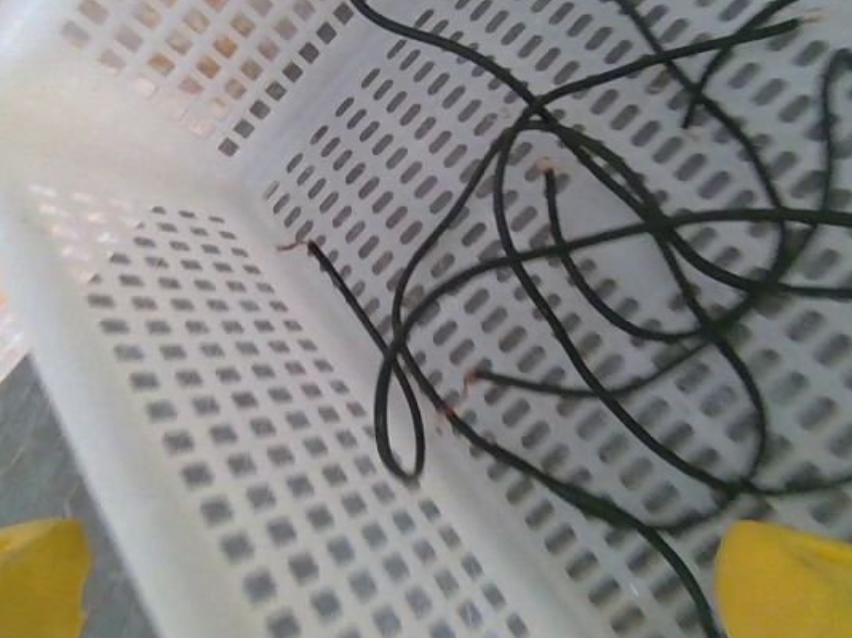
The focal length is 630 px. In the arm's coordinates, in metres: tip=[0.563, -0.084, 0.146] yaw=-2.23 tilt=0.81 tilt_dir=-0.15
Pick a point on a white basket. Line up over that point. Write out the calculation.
White basket: at (125, 339)
Going straight down, the gripper lands at: (570, 506)
Error right in the picture ≈ -0.100 m
Error up in the picture ≈ 0.046 m
Picture right, in the arm's axes = (cos(yaw), sin(yaw)) = (cos(-2.23), sin(-2.23)) = (-0.612, -0.790)
Picture up, in the arm's axes = (-sin(yaw), cos(yaw)) = (0.790, -0.612)
Move = error right × picture right + error up × picture up = -0.100 × (-0.612, -0.790) + 0.046 × (0.790, -0.612) = (0.098, 0.051) m
Target = tip + move = (0.563, -0.084) + (0.098, 0.051) = (0.661, -0.033) m
Length of the move = √(0.098² + 0.051²) = 0.110 m
Lined up before moving (within 0.02 m)? 0.110 ≥ 0.02, so no
